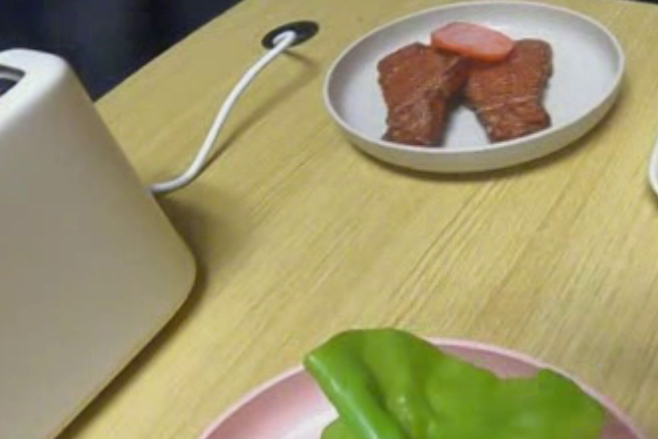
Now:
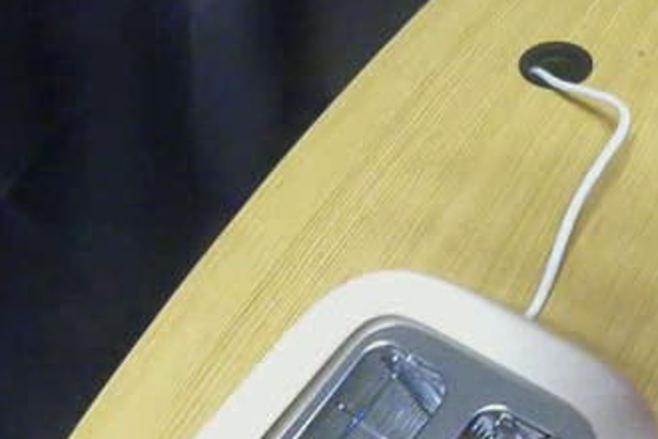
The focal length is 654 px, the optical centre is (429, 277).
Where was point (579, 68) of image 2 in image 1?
[306, 35]
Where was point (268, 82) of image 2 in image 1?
hidden
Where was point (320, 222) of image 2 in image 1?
hidden
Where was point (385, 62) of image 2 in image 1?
[174, 50]
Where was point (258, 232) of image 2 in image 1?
hidden
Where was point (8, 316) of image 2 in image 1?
out of view
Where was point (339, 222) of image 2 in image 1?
hidden
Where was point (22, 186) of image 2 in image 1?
out of view
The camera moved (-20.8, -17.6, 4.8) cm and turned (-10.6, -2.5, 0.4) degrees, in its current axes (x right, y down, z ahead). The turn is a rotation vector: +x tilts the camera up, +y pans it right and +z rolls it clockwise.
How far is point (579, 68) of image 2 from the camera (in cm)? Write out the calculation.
In image 1: (306, 35)
Lens distortion: too large to triangulate
Depth by eye ≈ 46.4 cm
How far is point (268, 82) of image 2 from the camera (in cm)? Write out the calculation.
In image 1: hidden, so can't triangulate
Depth by eye ≈ 85.2 cm
